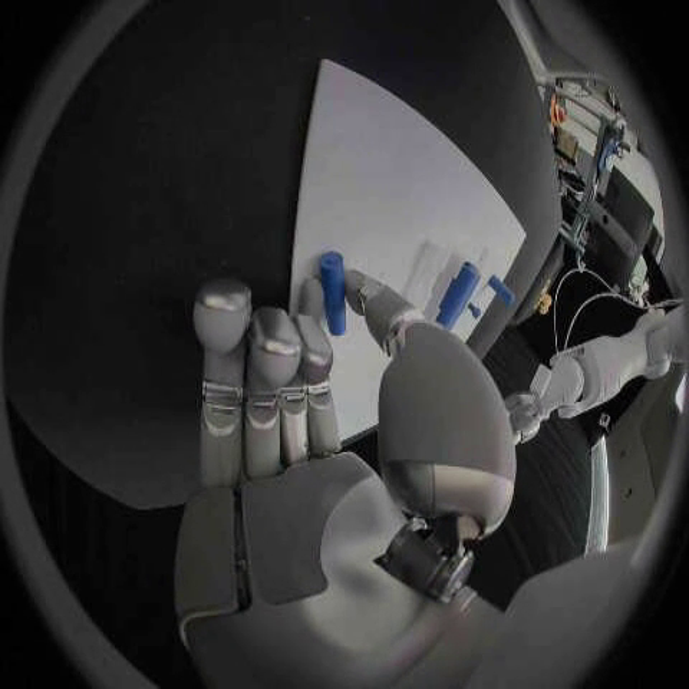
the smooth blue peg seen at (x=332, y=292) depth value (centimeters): 11.9
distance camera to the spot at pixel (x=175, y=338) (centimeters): 10.5
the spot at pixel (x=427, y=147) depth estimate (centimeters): 9.2
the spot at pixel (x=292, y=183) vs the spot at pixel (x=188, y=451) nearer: spot at pixel (x=292, y=183)
